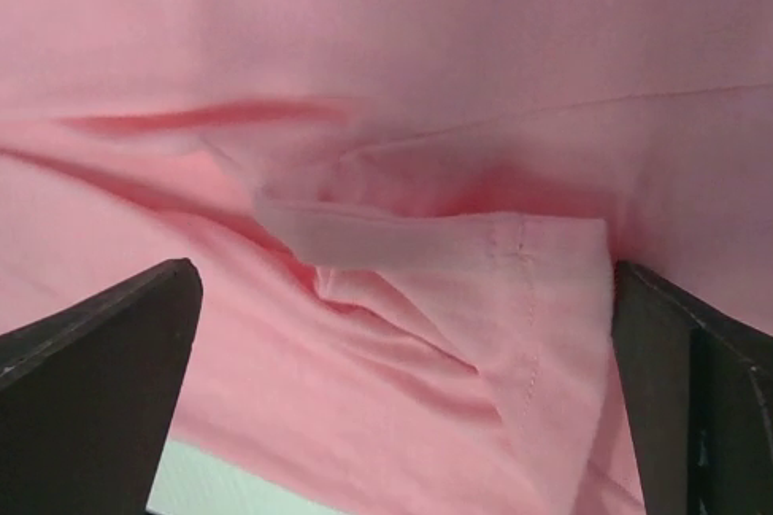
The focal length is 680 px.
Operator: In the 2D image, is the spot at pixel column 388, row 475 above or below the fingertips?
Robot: In the 2D image, the spot at pixel column 388, row 475 is below the fingertips.
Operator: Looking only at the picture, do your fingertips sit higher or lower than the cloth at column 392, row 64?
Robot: In the picture, the fingertips appear lower than the cloth at column 392, row 64.
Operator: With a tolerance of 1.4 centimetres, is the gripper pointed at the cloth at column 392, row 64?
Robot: No.
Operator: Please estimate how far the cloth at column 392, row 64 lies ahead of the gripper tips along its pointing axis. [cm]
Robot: I'd say 4.2 centimetres.
